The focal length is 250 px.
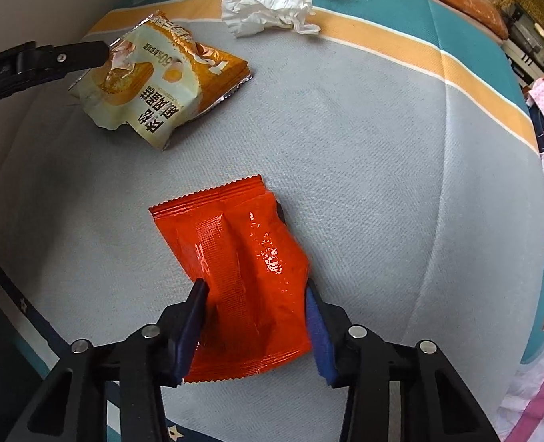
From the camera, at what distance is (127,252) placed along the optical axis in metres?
0.133

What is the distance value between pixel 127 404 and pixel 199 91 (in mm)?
154

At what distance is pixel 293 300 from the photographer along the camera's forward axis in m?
0.109

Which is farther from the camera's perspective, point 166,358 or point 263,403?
point 263,403

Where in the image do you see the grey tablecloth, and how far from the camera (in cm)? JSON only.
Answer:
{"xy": [399, 191], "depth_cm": 13.4}

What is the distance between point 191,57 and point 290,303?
156 millimetres

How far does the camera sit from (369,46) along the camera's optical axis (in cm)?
15.8

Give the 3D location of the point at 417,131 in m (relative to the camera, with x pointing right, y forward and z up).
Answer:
(0.102, 0.141, 0.062)

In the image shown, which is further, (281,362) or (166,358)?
(281,362)

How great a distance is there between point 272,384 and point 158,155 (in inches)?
6.16

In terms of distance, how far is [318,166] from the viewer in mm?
139

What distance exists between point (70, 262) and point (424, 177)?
0.252m

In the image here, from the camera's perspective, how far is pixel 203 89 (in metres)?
0.131

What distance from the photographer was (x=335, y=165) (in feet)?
0.455

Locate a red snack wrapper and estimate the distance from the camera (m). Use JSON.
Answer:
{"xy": [243, 271], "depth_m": 0.109}

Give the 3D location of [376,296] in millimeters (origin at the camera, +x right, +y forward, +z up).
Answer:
(58, 123, -41)

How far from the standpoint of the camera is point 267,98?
149 mm

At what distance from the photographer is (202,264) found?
10.8 cm

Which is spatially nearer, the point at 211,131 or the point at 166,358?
the point at 166,358
